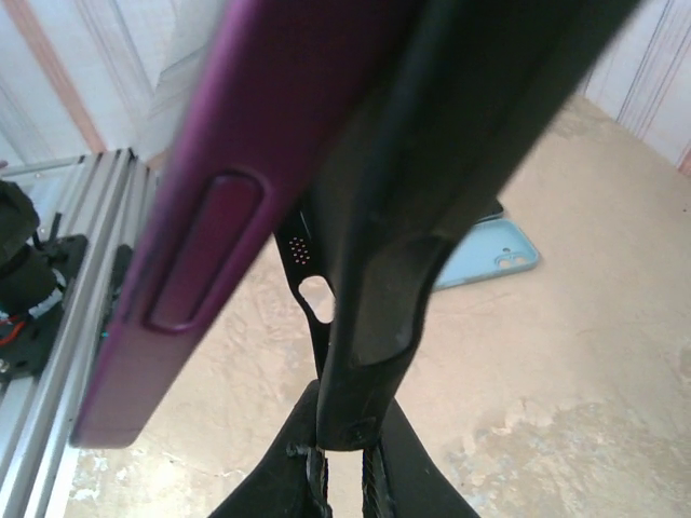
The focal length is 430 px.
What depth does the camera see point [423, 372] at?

The camera sees point [423, 372] at a depth of 378 millimeters.

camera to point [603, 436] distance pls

The z-distance from the camera to point [603, 436] is 327 millimeters.

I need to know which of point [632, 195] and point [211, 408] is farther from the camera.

Of point [632, 195] and point [211, 408], the one farther from the camera is point [632, 195].

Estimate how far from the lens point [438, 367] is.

From the viewpoint of this photo, point [438, 367] is 380 millimeters away.

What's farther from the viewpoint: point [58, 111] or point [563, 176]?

Seen from the camera, of point [58, 111] and point [563, 176] the further one is point [58, 111].

